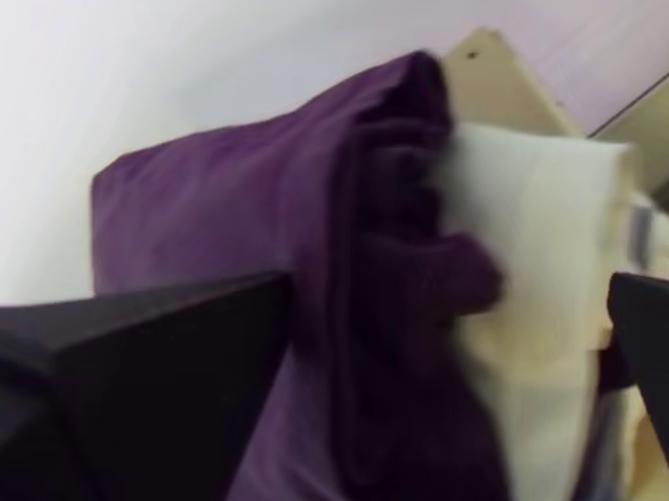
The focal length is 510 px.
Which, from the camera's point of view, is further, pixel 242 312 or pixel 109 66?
pixel 109 66

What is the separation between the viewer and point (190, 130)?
0.494 meters

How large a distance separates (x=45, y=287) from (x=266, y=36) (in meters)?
0.498

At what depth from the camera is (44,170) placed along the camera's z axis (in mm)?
492

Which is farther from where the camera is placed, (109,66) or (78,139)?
(78,139)

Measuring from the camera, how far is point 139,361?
6.5 cm

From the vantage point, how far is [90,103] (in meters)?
0.439

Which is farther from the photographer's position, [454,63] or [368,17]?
[368,17]

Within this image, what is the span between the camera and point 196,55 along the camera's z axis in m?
0.425

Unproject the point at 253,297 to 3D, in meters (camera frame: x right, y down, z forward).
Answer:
(-0.015, 0.009, 0.094)

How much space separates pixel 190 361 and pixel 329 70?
43.3 centimetres

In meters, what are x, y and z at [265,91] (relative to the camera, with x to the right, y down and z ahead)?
(-0.070, -0.148, 0.474)

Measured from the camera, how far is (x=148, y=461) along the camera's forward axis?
0.223 feet

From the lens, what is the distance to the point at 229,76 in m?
0.451

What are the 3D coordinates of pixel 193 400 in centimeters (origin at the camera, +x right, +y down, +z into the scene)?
(-2.3, 2.4, 7.7)

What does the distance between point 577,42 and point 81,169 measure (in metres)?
0.565

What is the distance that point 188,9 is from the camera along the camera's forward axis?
38.6cm

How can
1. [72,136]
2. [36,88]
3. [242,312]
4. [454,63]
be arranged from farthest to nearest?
1. [72,136]
2. [36,88]
3. [454,63]
4. [242,312]

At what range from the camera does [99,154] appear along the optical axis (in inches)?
19.41

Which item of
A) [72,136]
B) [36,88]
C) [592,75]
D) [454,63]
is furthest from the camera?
[592,75]

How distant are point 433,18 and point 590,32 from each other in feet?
0.646

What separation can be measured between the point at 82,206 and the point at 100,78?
0.601 feet
